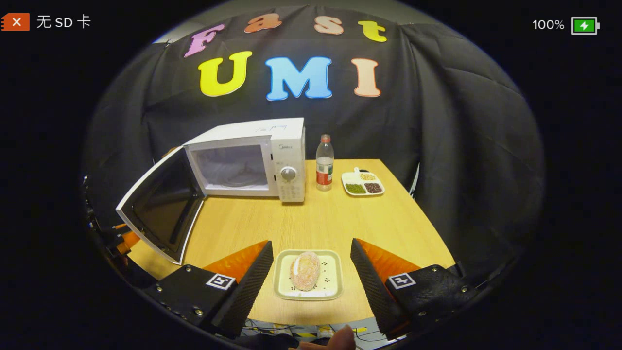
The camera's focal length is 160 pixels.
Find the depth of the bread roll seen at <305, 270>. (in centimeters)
approx. 26.0 cm

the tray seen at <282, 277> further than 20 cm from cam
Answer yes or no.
yes

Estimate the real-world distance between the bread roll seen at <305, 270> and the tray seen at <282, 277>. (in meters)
approx. 0.064 m

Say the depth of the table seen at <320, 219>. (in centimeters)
approx. 43.3 cm

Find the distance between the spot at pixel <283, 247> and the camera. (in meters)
approx. 0.344 m

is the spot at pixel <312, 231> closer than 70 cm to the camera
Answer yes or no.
yes

